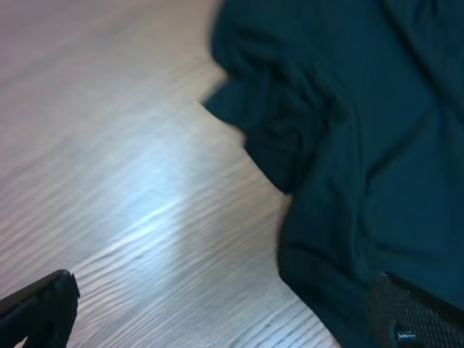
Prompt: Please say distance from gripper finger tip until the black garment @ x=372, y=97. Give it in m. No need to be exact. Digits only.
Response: 0.35

